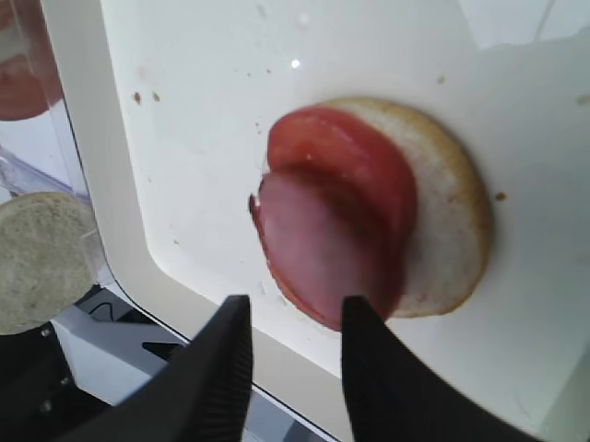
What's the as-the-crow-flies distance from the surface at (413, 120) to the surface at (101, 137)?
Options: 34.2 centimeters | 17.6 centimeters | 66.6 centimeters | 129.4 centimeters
17.6 centimeters

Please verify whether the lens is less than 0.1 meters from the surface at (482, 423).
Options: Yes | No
Yes

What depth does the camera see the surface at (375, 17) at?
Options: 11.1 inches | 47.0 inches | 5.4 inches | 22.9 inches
5.4 inches

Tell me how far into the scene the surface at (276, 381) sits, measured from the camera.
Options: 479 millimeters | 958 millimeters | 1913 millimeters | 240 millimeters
240 millimeters

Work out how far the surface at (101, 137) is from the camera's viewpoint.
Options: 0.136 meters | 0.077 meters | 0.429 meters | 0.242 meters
0.242 meters

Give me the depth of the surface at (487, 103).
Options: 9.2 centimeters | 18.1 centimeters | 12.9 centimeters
12.9 centimeters

